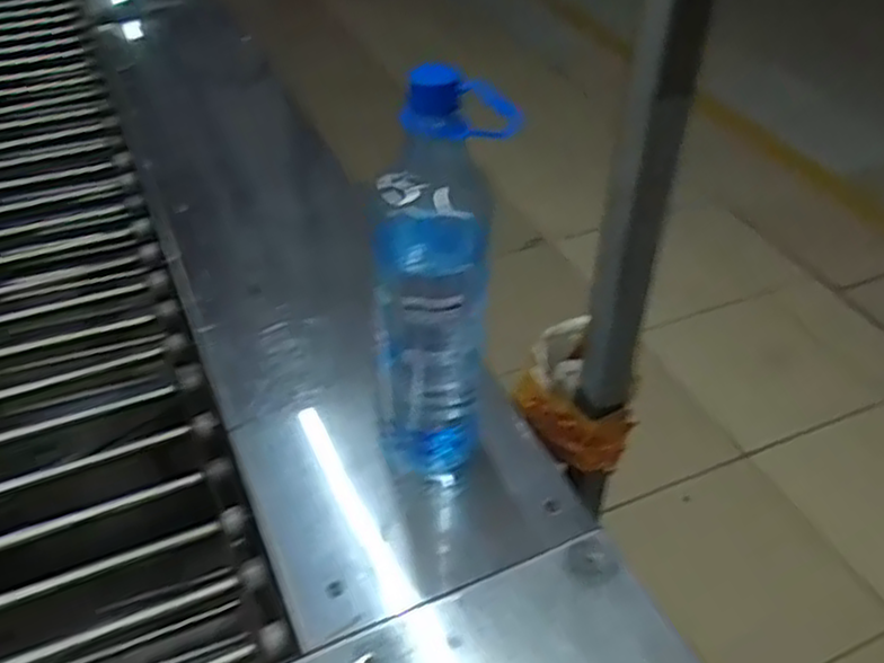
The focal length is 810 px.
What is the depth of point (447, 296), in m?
0.535
